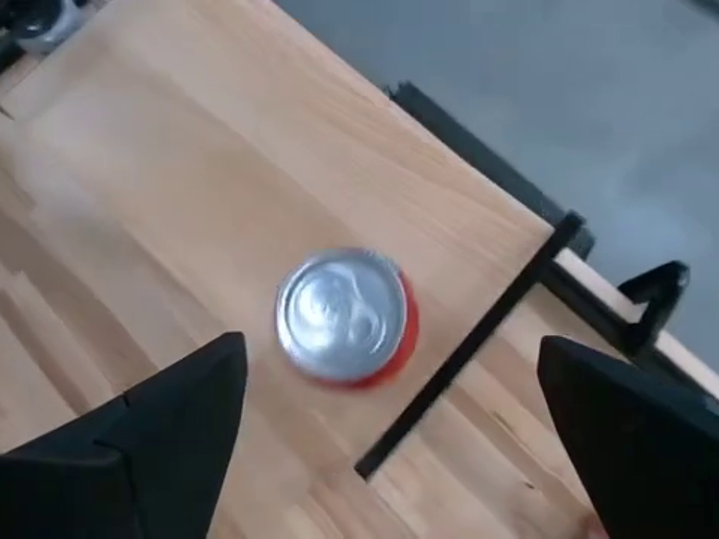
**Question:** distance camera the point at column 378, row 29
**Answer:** Approximately 153.7 cm

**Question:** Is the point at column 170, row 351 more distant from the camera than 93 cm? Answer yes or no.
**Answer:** No

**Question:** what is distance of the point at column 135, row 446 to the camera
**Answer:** Approximately 6.1 cm

